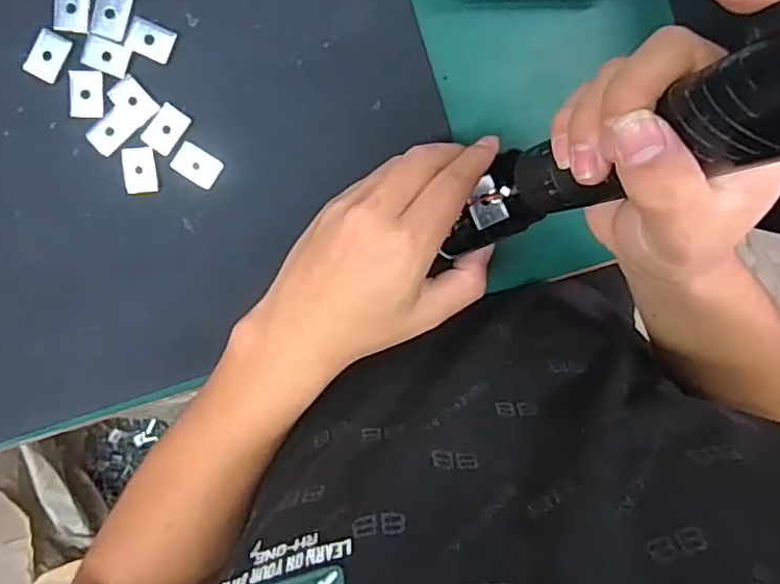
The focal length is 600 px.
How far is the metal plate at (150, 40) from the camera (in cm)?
37.1
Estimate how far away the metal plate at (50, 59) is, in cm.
37.1
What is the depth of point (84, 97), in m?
0.372
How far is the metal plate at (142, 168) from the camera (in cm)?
38.0
